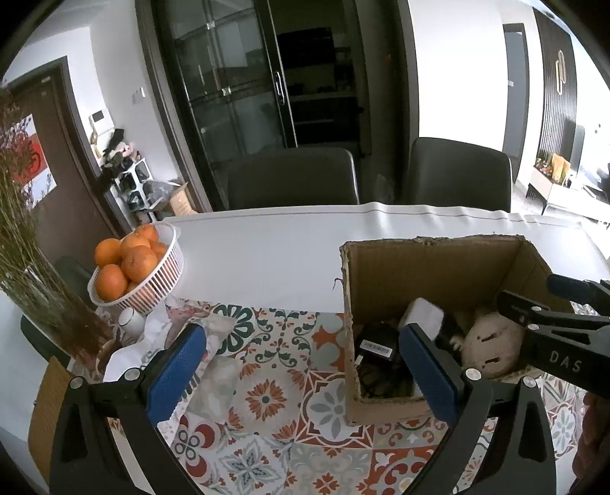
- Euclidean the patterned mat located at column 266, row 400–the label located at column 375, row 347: 15 cm
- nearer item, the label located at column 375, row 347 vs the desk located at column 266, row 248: The label
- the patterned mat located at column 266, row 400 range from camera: 26 cm
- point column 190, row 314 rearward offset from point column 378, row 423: 11 cm
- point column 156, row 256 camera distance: 38 cm
